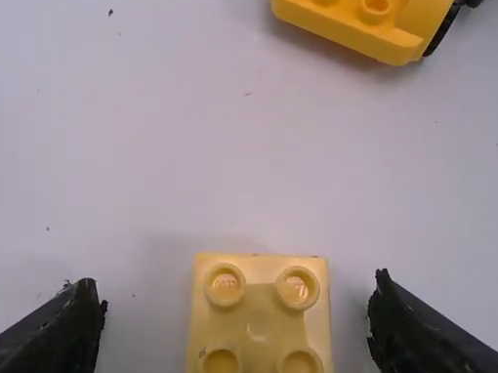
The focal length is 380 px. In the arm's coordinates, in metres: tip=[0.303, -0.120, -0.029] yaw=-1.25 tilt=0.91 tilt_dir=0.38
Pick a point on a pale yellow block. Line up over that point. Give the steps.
Pale yellow block: at (261, 325)
Going straight down, the gripper lands at: (232, 301)
Gap right in the picture ≈ 0.006 m
Gap up in the picture ≈ -0.006 m
Picture right, in the arm's axes = (cos(yaw), sin(yaw)) = (cos(-1.25), sin(-1.25)) = (0.315, -0.949)
Picture up, in the arm's axes = (-sin(yaw), cos(yaw)) = (0.949, 0.315)
Move = gap right * picture right + gap up * picture up = 0.006 * (0.315, -0.949) + (-0.006) * (0.949, 0.315) = (-0.004, -0.008) m
Goal = tip + move = (0.303, -0.120) + (-0.004, -0.008) = (0.299, -0.128) m
Distance to move = sqrt((-0.004)^2 + (-0.008)^2) = 0.009 m
Lined up before moving (within 0.02 m)? 0.009 < 0.02, so yes
